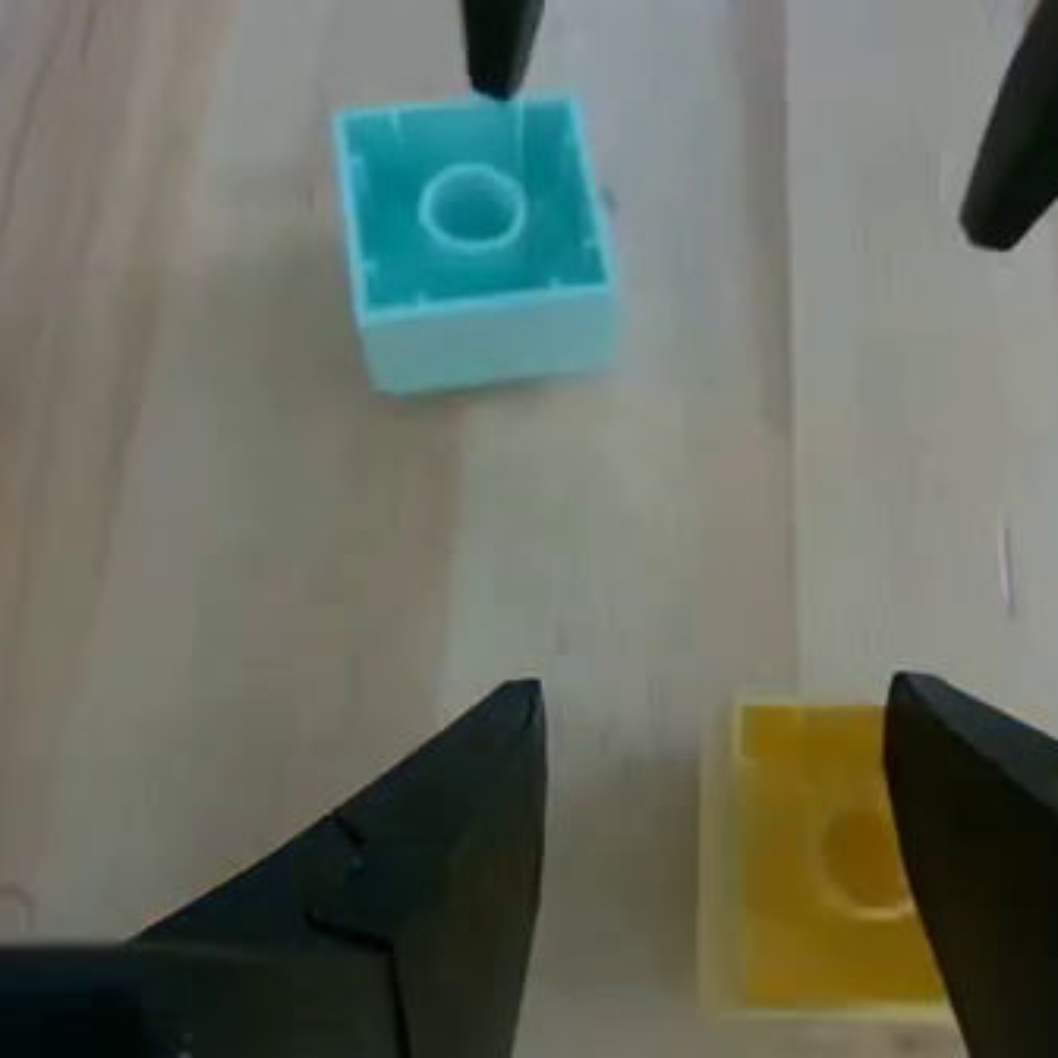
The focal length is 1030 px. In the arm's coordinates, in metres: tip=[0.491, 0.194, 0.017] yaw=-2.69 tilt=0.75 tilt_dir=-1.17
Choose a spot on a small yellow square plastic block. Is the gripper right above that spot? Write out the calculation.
Small yellow square plastic block: at (829, 898)
Going straight down, the gripper lands at: (730, 753)
Offset right in the image ≈ 0.010 m
Offset up in the image ≈ -0.016 m
Image right, in the arm's axes = (cos(yaw), sin(yaw)) = (cos(-2.69), sin(-2.69)) = (-0.900, -0.436)
Image up, in the arm's axes = (-sin(yaw), cos(yaw)) = (0.436, -0.900)
Move = offset right × image right + offset up × image up = 0.010 × (-0.900, -0.436) + (-0.016) × (0.436, -0.900) = (-0.016, 0.010) m
New position = tip + move = (0.491, 0.194) + (-0.016, 0.010) = (0.475, 0.204) m
Distance to move = √((-0.016)² + 0.010²) = 0.019 m
Lined up (within 0.02 m)? 0.019 < 0.02, so yes
